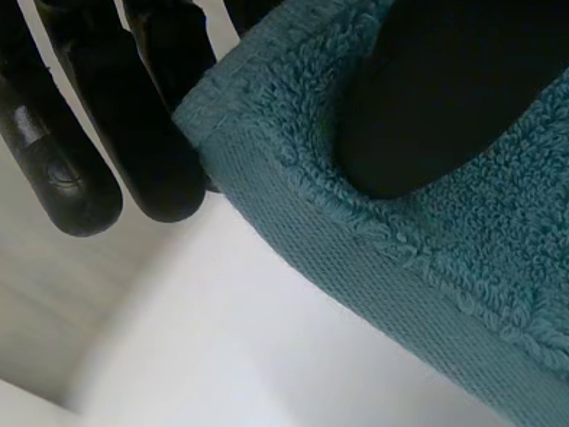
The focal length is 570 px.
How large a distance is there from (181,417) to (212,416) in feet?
0.125

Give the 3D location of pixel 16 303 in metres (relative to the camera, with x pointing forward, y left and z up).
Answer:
(0.588, 0.289, -0.097)

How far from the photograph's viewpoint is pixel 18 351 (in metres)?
0.599

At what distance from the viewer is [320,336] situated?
1.147 ft

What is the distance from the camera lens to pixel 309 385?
0.329m

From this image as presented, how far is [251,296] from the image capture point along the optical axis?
0.437 m

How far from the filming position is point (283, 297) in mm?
406

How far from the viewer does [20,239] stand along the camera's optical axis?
22.66 inches

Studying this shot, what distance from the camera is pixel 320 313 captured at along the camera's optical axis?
36.4cm

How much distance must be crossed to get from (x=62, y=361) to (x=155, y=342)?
183 mm

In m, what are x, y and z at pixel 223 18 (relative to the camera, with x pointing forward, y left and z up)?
(0.615, 0.067, 0.211)

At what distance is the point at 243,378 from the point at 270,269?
9.1 centimetres

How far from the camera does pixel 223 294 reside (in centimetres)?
46.8

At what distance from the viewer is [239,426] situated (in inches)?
13.94

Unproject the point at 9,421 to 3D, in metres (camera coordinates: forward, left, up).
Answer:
(0.514, 0.262, -0.199)
